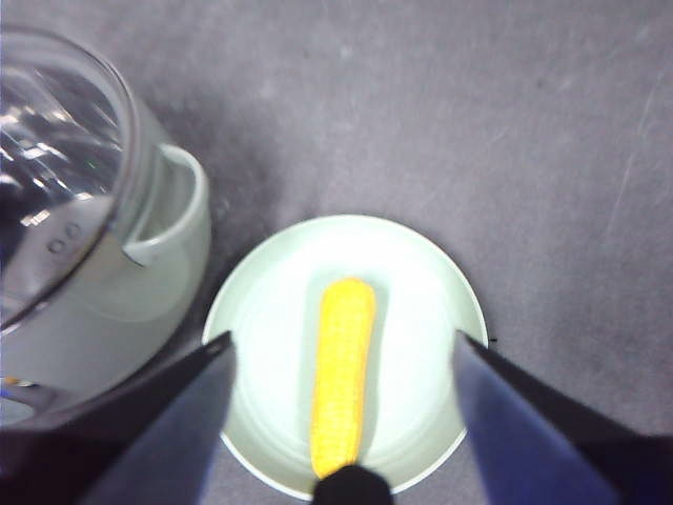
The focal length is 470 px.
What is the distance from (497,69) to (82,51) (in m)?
0.349

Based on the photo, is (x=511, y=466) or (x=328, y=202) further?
(x=328, y=202)

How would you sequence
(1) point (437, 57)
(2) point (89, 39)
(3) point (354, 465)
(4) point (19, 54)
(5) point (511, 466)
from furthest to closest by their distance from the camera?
(2) point (89, 39) > (1) point (437, 57) > (4) point (19, 54) > (3) point (354, 465) > (5) point (511, 466)

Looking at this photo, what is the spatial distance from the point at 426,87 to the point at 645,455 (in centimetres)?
43.2

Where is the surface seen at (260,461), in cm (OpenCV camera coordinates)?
(-5.5, 13.7, 31.0)

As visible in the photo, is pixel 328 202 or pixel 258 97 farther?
pixel 258 97

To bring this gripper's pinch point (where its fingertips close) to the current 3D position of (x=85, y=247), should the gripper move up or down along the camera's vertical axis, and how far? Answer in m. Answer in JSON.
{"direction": "up", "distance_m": 0.028}

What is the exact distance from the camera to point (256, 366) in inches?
13.84

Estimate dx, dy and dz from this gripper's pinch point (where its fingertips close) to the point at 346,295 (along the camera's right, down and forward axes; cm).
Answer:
(0.1, 0.5, 19.6)

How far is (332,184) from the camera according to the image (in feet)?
1.371

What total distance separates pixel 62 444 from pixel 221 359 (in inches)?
2.05

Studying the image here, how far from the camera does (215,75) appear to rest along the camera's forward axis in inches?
19.17

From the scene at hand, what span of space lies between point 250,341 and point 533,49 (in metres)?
0.376

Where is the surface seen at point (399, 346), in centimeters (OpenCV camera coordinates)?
(4.0, 7.0, 34.8)

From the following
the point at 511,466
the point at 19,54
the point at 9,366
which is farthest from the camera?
the point at 19,54

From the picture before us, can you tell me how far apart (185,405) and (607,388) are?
0.318 meters

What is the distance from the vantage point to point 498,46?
463 millimetres

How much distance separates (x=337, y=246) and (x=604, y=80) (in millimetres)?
291

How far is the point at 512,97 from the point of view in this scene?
0.436m

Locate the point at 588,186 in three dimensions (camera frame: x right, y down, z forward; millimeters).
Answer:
(199, -53, 390)

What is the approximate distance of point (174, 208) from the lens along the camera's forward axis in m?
0.295

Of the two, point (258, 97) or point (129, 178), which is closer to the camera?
point (129, 178)

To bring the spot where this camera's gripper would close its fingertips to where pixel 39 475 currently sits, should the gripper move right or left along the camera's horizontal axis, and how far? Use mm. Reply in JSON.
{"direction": "left", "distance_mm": 36}

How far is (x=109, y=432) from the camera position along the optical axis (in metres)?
0.077

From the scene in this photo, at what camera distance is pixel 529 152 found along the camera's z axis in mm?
410

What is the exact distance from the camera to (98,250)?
254mm

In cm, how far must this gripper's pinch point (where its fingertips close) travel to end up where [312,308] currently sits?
23.5
